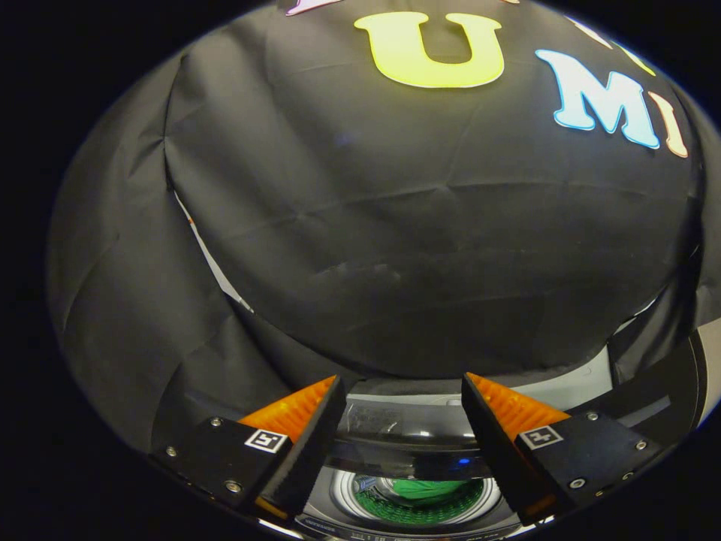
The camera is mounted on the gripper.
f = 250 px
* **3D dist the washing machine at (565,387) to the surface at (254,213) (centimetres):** 132.2
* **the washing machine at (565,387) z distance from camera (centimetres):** 65.9
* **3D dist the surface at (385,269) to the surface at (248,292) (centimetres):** 37.2
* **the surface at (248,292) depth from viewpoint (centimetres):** 61.1
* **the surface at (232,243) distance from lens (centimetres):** 51.7
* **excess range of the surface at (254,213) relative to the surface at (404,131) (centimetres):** 7.7
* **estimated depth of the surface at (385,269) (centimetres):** 61.1
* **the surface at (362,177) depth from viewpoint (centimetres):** 48.4
